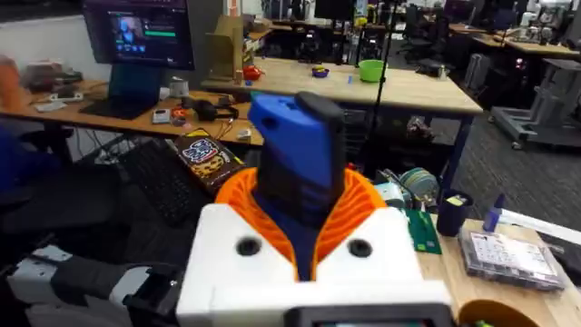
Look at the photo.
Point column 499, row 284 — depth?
59.8 cm
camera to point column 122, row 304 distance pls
37.1 cm
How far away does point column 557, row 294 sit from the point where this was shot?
57.4 cm
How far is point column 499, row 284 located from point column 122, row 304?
61.0 cm
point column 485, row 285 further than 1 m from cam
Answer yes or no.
no
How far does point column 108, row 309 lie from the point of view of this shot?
39.0 cm
